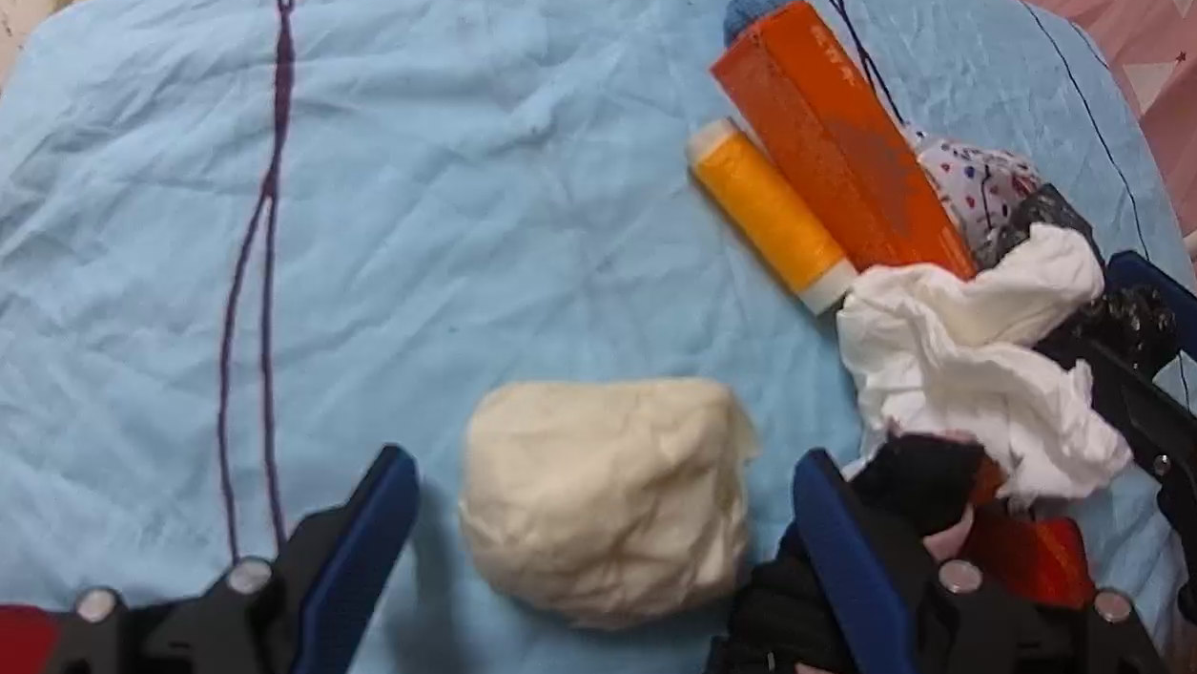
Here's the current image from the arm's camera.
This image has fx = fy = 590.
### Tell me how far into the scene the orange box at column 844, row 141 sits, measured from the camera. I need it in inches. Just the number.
5.2

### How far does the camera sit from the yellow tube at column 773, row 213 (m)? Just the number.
0.146

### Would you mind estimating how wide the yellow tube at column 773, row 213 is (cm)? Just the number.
1.9

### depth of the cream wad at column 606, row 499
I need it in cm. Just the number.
9.8

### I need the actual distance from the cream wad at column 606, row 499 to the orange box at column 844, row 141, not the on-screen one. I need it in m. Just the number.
0.101

